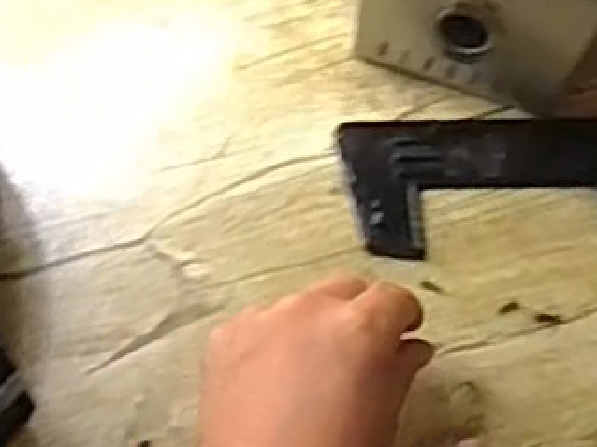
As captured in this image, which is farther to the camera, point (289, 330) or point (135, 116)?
point (135, 116)

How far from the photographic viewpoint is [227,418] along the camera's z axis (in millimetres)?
443

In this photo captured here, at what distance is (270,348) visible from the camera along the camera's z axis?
1.449 ft

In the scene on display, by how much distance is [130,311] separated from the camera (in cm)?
54.7

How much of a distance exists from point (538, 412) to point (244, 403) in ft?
0.559

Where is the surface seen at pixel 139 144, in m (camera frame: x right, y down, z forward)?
(-0.087, -0.043, 0.588)

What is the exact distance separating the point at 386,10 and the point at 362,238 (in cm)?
12.5

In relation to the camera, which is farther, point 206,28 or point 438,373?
point 206,28

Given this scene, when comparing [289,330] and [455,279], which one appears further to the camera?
[455,279]

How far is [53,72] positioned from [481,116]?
24.2 cm

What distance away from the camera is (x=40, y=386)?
20.74 inches

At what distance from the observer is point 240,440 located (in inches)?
17.13

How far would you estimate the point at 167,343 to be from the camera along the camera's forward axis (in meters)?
0.542

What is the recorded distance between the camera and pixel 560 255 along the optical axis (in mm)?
575

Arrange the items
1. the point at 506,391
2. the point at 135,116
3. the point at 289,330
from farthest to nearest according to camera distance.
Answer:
the point at 135,116
the point at 506,391
the point at 289,330

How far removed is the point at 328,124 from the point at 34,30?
178 millimetres

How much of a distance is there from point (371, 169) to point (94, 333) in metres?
0.172

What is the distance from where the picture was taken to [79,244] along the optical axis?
1.838 feet

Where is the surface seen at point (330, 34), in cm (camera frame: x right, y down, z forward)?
(1.8, -10.9, 62.9)

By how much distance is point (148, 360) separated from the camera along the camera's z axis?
0.539 m

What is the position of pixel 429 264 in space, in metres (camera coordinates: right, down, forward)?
(0.068, 0.021, 0.567)

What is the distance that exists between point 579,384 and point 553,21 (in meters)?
0.182

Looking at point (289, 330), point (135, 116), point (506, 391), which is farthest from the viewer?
point (135, 116)
